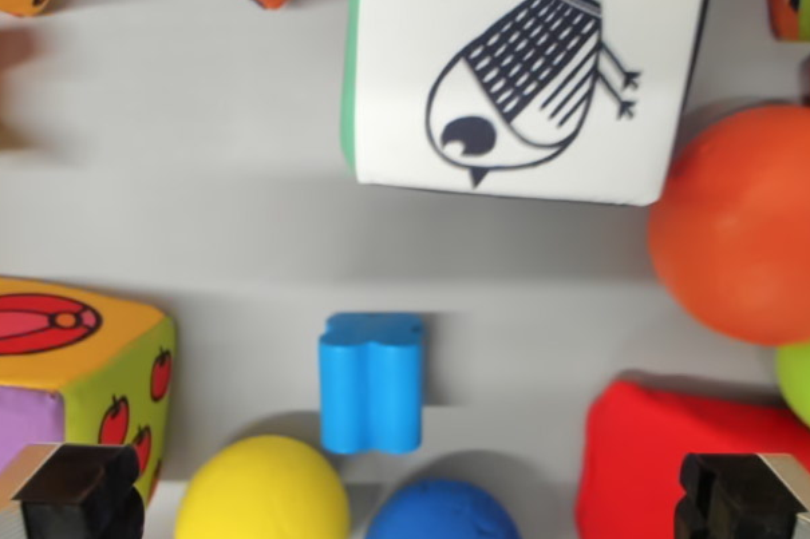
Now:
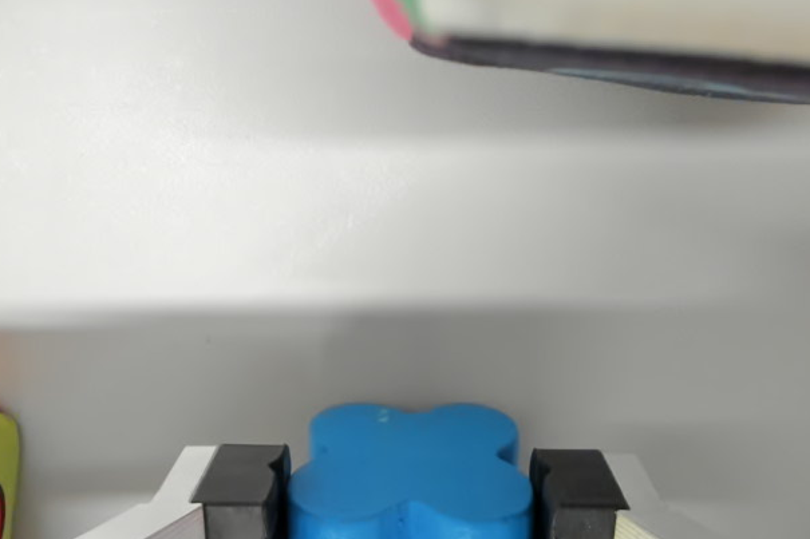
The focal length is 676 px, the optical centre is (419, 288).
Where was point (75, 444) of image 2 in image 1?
[205, 334]
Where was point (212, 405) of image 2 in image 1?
[274, 314]
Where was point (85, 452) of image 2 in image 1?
[209, 338]
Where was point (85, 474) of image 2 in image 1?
[209, 349]
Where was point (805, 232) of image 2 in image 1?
[559, 229]
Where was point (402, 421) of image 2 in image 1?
[368, 320]
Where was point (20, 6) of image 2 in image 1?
[191, 122]
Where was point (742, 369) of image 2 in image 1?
[535, 296]
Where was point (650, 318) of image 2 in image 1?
[489, 271]
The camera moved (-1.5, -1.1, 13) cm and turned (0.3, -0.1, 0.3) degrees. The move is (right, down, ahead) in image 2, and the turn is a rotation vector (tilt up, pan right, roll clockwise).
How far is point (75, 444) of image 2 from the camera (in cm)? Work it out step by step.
Same point in image 1: (205, 334)
Lens distortion: small
Corrected for the turn = (205, 334) rotated by (-0.3, 0.1, -0.3) degrees = (206, 339)
Disparity in x = 206 − 75 = 131 px
Pixels from centre = 206 − 419 = -213 px
Depth = (focal length × move right − pixels from centre × move ahead) / disparity = (676 × (-1.5) − (-213) × 13) / 131 = (-1014 − (-2769)) / 131 = 1755 / 131 = 13.4 cm
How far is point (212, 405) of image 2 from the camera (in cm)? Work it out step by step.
Same point in image 1: (274, 314)
Lens distortion: small
Corrected for the turn = (274, 314) rotated by (-0.3, 0.1, -0.3) degrees = (275, 318)
Disparity in y = 318 − 405 = -87 px
Pixels from centre = 318 − 288 = 30 px
Depth = (focal length × move down − pixels from centre × move ahead) / disparity = (676 × (-1.1) − 30 × 13) / (-87) = (-743.6 − 390) / (-87) = -1133.6 / (-87) = 13.0 cm
